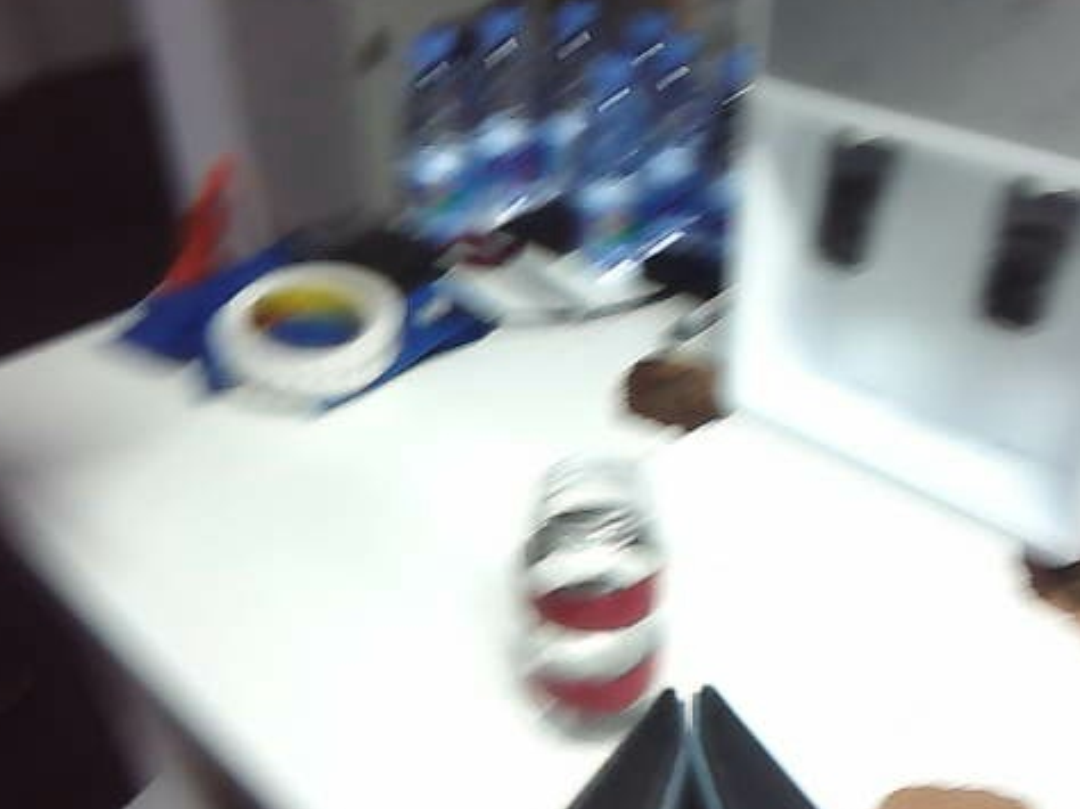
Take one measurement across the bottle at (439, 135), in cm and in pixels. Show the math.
Physical size ≈ 4.7 cm
Opposite edges: (406, 135), (463, 135)
Apparent size = 463 - 406 = 57 px
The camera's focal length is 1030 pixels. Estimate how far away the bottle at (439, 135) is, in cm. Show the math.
Depth = focal length × physical size / apparent size = 1030 × 4.7 / 57 = 84.9 cm
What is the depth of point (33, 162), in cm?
310.9
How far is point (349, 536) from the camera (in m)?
0.602
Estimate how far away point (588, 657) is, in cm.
45.2
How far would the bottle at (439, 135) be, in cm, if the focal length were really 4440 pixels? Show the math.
Depth = focal length × physical size / apparent size = 4440 × 4.7 / 57 = 366.1 cm
